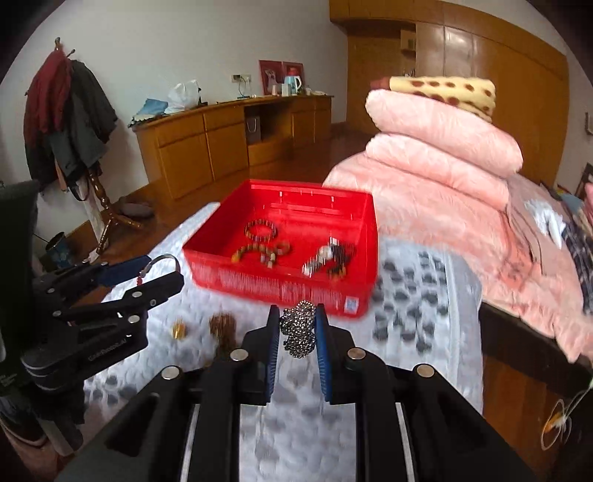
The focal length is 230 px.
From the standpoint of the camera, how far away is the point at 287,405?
19.3 cm

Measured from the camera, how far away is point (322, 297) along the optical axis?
25.3 cm

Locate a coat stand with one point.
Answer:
(100, 195)

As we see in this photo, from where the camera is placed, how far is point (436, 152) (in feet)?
2.175

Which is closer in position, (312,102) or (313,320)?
(313,320)

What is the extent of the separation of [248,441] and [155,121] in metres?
1.587

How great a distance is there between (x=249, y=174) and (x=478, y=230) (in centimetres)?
169.4

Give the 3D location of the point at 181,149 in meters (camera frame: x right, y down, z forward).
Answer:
(-0.792, -0.710, 1.312)

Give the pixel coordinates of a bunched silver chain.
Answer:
(298, 328)

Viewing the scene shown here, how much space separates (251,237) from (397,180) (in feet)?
1.967

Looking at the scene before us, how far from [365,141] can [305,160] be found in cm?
143.4

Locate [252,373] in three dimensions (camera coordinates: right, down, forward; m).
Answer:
(-0.016, 0.043, 0.071)

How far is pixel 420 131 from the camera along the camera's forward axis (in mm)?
648

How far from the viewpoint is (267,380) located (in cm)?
6.9

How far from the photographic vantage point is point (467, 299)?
10.84 inches

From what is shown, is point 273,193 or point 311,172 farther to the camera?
point 311,172

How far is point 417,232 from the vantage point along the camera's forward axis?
639 millimetres

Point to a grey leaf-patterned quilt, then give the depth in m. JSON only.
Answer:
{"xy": [408, 282], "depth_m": 0.311}

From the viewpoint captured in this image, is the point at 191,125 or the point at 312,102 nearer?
the point at 191,125

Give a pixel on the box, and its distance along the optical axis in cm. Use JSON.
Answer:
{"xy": [208, 237], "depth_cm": 33.0}

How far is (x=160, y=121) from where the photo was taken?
1077 mm
